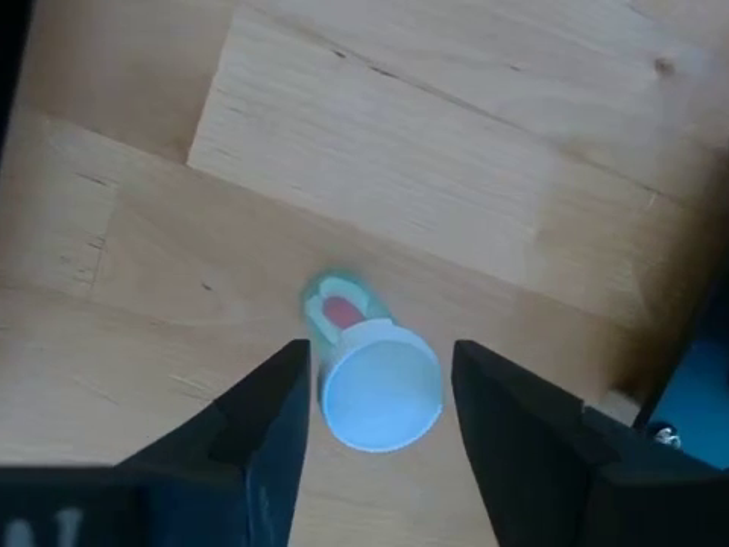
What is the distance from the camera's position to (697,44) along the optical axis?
16.3 cm

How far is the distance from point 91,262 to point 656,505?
0.14 m

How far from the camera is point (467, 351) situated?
96 millimetres

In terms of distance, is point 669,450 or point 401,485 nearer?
point 669,450

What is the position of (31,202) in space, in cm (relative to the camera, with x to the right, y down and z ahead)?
(-9.3, -2.0, 13.3)

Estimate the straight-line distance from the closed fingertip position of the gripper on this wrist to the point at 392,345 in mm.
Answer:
13

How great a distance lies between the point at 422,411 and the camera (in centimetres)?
10.2

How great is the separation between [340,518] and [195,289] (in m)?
0.10

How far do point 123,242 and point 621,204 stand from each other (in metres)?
0.16

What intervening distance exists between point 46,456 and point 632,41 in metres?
0.23

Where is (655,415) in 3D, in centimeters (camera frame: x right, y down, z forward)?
(9.6, 4.7, 16.7)

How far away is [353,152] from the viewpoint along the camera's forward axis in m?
0.15

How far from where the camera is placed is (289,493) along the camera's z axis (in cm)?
6.6

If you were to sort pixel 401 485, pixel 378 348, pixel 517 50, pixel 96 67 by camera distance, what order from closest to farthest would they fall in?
1. pixel 378 348
2. pixel 96 67
3. pixel 517 50
4. pixel 401 485

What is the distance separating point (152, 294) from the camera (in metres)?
0.15

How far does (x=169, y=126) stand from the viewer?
0.14 metres

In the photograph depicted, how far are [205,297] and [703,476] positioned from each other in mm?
132

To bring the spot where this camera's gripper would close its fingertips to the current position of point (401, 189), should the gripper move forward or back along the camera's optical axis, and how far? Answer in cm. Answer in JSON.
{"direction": "forward", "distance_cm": 4.5}

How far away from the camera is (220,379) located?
0.516ft

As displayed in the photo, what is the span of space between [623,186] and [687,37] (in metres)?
0.05

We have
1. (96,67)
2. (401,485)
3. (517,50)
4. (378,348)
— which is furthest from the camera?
(401,485)

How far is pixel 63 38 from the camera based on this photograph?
4.91 inches

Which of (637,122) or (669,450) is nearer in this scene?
(669,450)

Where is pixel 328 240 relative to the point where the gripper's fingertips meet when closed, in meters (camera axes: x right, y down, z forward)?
(-0.017, -0.029, 0.044)

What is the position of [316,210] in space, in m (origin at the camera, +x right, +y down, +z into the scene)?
(-0.015, -0.019, 0.150)

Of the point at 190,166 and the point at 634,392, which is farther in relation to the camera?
the point at 634,392

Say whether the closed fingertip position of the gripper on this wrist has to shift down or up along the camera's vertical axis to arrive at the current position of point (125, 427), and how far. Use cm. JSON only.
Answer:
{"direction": "down", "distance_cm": 3.1}
